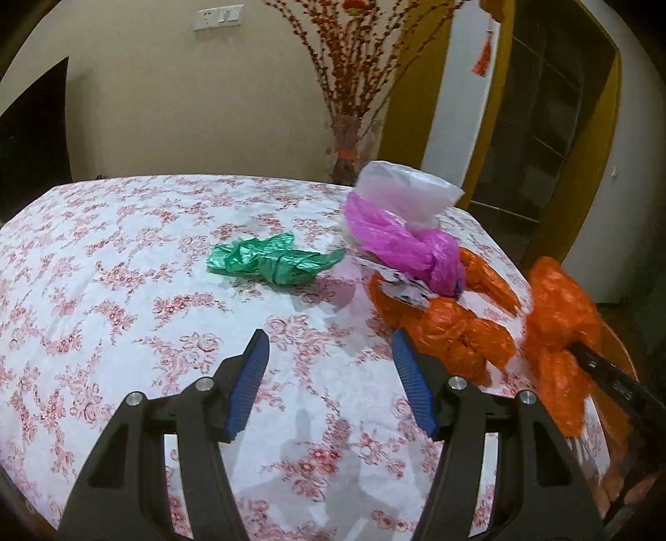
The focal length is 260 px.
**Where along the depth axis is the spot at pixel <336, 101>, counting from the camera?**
42.3 cm

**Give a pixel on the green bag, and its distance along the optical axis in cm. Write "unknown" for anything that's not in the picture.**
<270, 260>, 22.7 cm

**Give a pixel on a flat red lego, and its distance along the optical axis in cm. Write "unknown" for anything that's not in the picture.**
unknown

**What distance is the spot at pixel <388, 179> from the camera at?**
24.1 cm

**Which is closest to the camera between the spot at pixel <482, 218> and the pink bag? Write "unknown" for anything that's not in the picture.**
the pink bag

